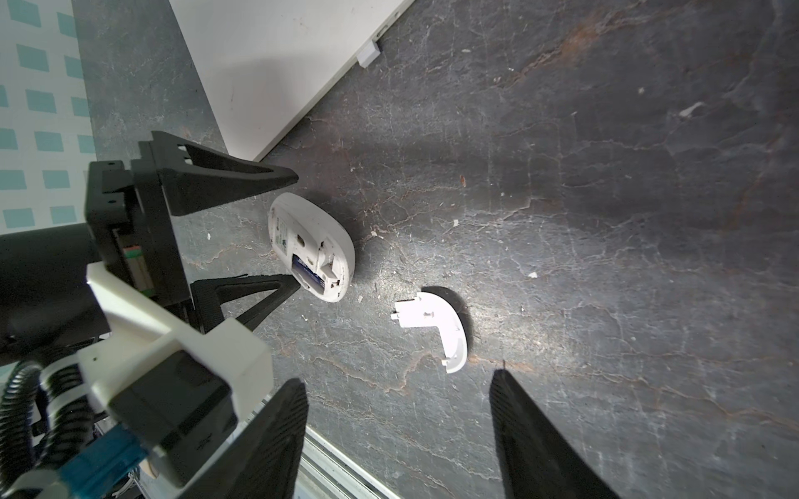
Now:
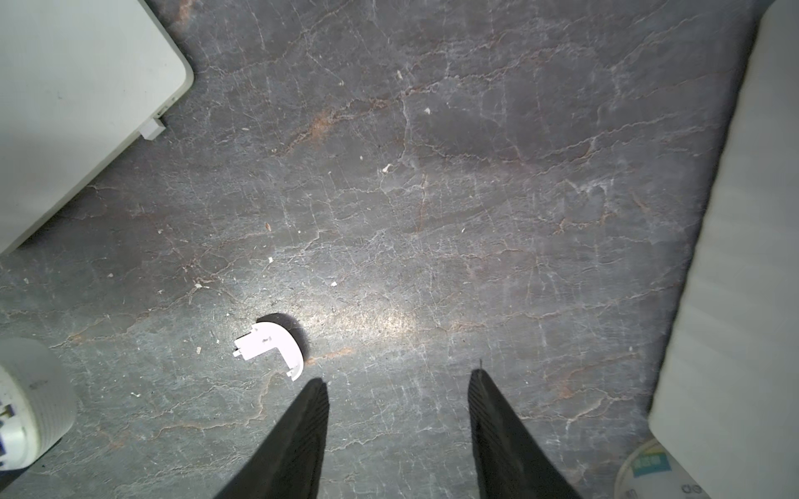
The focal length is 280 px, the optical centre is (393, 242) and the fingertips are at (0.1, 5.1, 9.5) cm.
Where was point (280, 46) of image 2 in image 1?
out of view
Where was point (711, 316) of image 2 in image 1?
out of view
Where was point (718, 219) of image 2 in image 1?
out of view
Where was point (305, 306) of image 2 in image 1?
[484, 292]
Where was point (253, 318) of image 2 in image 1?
[419, 285]
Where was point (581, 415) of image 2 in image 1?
out of view
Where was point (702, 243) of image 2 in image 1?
out of view
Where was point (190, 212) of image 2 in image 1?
[383, 152]
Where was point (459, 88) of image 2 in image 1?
out of view
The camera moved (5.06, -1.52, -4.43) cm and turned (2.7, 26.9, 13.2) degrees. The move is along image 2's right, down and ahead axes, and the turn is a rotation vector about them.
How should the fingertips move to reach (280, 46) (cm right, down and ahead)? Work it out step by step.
Same point in image 1: out of view, so can't triangulate
Depth ≈ 19.5 cm
Right of the camera ≈ -7.9 cm
Down from the camera ≈ -12.7 cm
From the fingertips = (right, down, depth) − fingertips = (-7.9, -12.7, 19.5) − (0.1, 5.1, 9.5) = (-8.0, -17.8, 10.0) cm
Is that point where the fingertips would close? no
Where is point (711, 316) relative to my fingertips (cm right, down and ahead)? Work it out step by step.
Same point in image 1: out of view, so can't triangulate
Depth ≈ 19.7 cm
Right of the camera ≈ 22.5 cm
Down from the camera ≈ 5.0 cm
From the fingertips = (right, down, depth) − fingertips = (22.5, 5.0, 19.7) − (0.1, 5.1, 9.5) = (22.4, -0.1, 10.2) cm
Is that point where the fingertips would close? no
